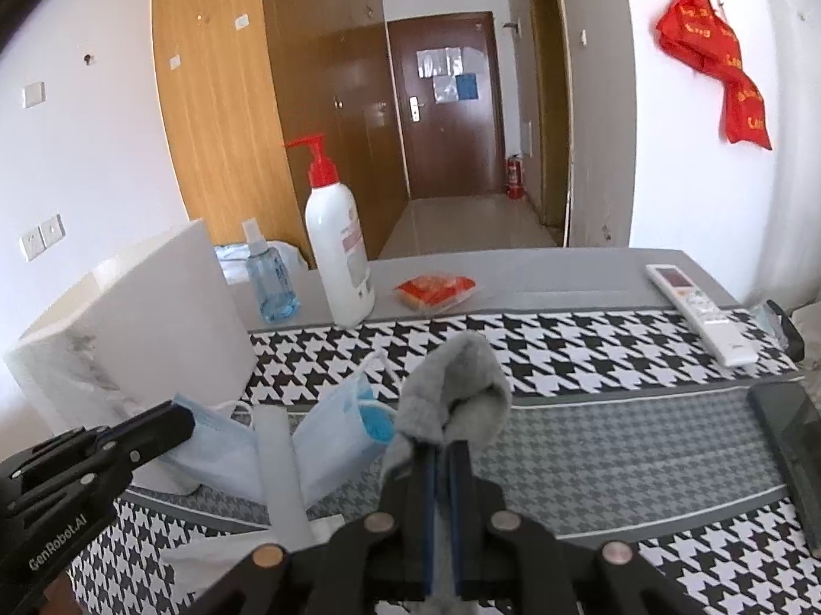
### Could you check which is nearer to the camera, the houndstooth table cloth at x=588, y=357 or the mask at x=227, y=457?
Going with the mask.

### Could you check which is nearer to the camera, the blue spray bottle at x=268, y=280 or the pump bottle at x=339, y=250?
Going with the pump bottle.

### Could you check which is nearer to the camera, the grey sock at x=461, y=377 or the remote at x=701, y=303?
Going with the grey sock.

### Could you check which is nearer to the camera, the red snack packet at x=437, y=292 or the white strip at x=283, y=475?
Going with the white strip.

